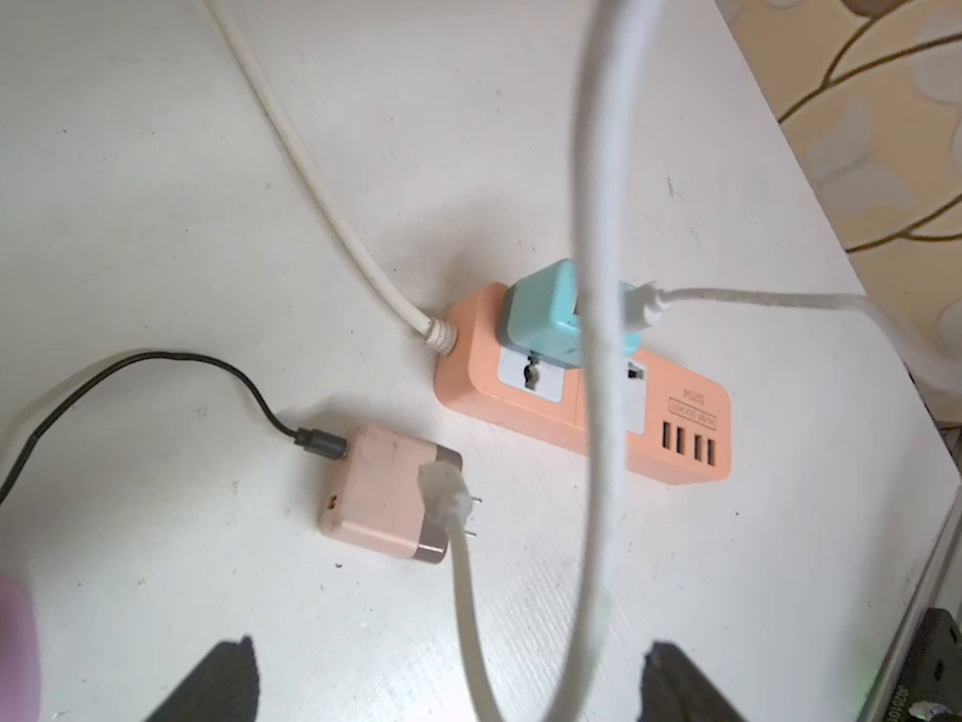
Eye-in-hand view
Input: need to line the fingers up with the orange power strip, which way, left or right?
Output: Right.
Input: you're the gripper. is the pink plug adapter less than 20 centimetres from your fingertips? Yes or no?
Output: Yes.
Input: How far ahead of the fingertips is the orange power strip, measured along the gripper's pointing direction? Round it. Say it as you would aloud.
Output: Fourteen centimetres.
